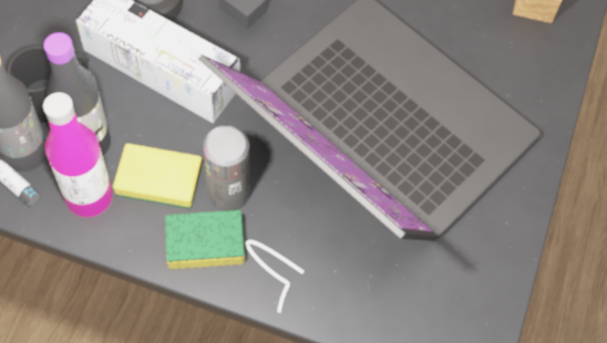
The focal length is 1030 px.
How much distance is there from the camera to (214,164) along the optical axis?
3.896 feet

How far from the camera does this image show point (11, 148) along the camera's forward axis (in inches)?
49.44

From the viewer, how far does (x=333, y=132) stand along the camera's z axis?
4.406 ft

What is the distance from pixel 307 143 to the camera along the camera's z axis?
1163 mm

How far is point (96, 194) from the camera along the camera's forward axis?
1.245 m

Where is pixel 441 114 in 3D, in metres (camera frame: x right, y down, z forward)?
(0.183, -0.076, 1.362)

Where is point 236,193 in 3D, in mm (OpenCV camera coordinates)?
(-82, 26, 1256)

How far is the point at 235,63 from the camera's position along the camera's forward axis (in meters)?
1.314

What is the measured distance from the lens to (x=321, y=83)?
4.512ft

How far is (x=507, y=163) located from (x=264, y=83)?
0.337 metres

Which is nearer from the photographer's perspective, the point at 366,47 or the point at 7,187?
the point at 7,187

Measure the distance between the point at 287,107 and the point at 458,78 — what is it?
0.243m

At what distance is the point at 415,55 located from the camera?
1.402 m

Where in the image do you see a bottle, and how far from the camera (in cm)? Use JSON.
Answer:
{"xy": [75, 159], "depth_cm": 115.8}

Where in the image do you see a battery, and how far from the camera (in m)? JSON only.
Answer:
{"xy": [16, 183], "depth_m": 1.283}

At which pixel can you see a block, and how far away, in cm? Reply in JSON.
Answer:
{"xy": [243, 3], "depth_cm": 140.6}

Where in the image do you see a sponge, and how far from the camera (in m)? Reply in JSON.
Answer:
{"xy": [204, 239], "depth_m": 1.249}

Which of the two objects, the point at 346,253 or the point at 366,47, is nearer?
the point at 346,253

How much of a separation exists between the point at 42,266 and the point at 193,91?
884 millimetres

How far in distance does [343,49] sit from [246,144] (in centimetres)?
27.7
